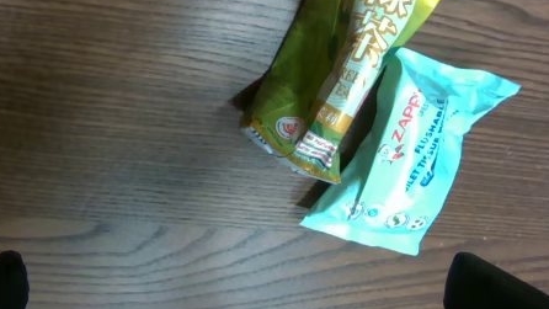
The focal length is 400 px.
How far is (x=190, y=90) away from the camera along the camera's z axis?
22.5cm

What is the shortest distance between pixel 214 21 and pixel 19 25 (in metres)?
0.104

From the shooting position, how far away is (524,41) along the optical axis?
0.259 meters

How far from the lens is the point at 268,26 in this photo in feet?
0.730

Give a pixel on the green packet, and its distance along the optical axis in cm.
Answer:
(357, 46), 17.6 cm

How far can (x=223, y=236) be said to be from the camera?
0.261 m

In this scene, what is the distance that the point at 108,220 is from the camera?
241 mm

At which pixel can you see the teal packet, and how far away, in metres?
(406,161), 0.230 metres

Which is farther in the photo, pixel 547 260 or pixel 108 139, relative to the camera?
pixel 547 260

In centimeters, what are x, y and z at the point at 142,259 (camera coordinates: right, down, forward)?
(-8.6, 6.8, 25.5)

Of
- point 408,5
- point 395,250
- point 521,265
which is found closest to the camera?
point 408,5

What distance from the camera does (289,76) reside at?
0.209 metres

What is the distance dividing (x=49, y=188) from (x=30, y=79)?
0.066 metres

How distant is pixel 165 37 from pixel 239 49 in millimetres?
42

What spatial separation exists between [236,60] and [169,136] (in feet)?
0.194

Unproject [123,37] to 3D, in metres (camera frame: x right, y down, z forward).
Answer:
(-0.082, -0.064, 0.207)

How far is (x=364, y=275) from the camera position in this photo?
295mm

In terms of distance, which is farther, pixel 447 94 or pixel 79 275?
pixel 79 275

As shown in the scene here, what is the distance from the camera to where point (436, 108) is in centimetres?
22.4
